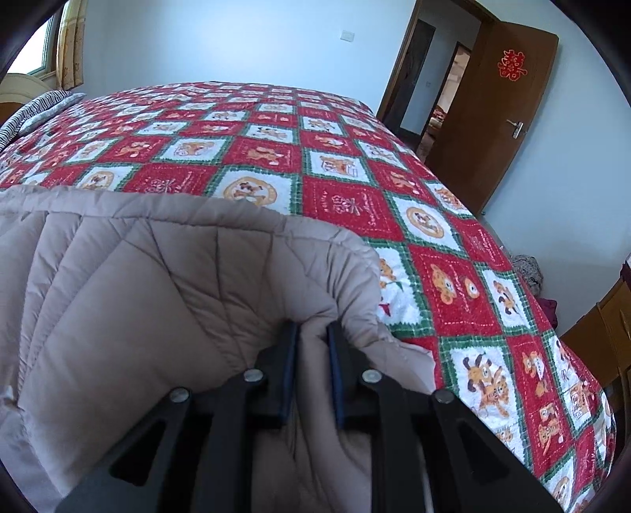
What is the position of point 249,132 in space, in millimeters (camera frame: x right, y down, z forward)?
(-91, -213, 324)

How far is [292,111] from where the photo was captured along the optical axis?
17.67 inches

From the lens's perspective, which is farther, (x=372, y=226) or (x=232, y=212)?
(x=372, y=226)

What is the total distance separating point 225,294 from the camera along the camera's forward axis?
124 millimetres

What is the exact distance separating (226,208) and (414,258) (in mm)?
158

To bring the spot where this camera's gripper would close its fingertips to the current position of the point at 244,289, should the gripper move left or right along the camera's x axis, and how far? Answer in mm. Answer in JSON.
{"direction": "left", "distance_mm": 36}

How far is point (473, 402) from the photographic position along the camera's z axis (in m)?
0.118

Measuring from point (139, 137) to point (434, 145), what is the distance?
2.618 metres

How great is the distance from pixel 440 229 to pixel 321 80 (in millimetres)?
1838

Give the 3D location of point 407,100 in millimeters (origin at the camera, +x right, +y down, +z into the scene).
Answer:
(1475, -2527, 2729)

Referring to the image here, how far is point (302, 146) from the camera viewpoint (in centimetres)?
31.3

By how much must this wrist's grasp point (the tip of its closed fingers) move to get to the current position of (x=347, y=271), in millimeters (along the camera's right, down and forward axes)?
(21, -36, 6)

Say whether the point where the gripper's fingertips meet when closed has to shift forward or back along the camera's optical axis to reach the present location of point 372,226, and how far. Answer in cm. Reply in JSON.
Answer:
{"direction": "forward", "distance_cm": 8.6}

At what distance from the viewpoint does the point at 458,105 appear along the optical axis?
1581 mm

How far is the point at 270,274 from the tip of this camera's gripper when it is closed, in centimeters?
4.0

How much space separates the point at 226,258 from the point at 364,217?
0.142m

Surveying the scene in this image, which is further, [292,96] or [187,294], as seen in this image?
[292,96]

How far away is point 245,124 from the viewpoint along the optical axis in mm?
350

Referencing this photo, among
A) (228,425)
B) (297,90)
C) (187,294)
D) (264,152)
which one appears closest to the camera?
(228,425)

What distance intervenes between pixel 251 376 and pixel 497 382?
0.605 ft

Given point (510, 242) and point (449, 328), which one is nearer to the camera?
point (449, 328)

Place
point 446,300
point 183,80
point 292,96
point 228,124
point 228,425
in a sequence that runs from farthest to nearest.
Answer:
1. point 183,80
2. point 292,96
3. point 228,124
4. point 446,300
5. point 228,425

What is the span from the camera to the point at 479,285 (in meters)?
0.202

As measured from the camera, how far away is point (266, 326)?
0.396 ft

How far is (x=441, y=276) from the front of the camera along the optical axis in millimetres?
192

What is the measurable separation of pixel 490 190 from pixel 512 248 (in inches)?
18.83

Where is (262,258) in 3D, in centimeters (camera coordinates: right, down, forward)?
(-2.6, -0.6, 13.5)
